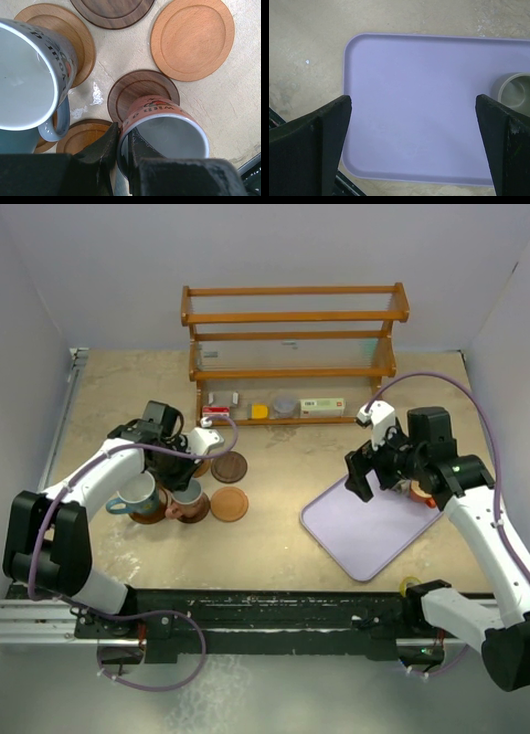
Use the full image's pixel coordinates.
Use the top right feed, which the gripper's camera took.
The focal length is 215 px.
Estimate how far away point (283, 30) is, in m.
0.33
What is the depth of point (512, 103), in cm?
31.2
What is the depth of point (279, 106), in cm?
33.9
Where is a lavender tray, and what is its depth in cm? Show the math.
Location: (427, 105)
Edges: (443, 183), (450, 36)
Size in the image = √((450 − 443)² + (183 − 36)²) = 147 px
Real size ≈ 22.4 cm
Depth = focal length × real size ÷ size in the image = 215 × 22.4 ÷ 147 = 32.8 cm
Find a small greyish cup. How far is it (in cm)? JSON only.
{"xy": [524, 94], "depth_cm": 30.9}
